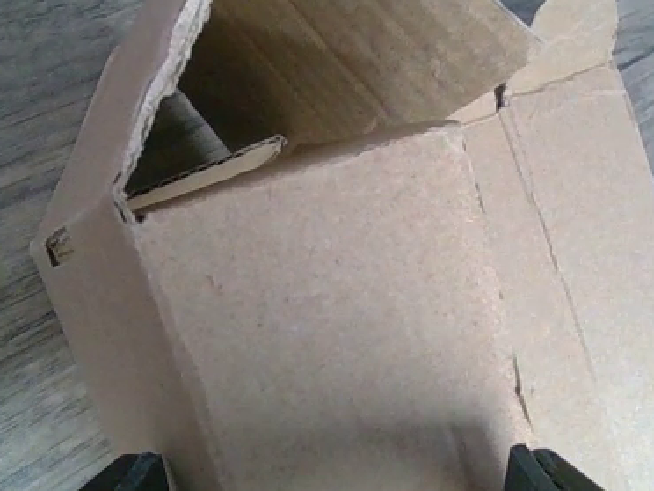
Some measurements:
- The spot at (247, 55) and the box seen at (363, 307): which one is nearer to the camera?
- The box seen at (363, 307).
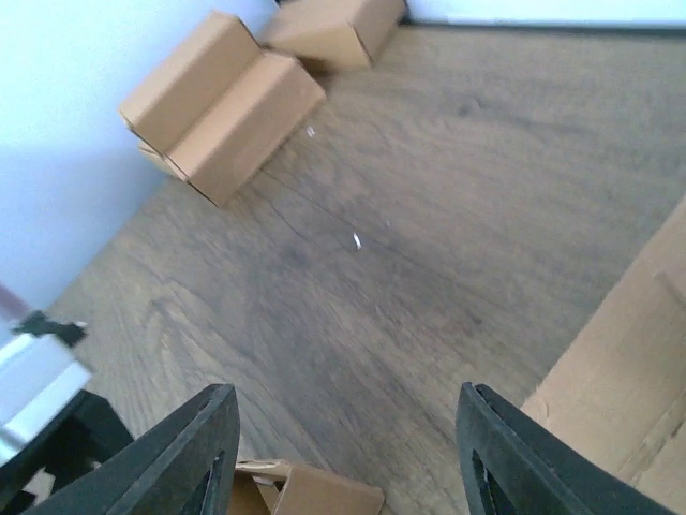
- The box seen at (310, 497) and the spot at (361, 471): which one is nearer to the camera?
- The box seen at (310, 497).
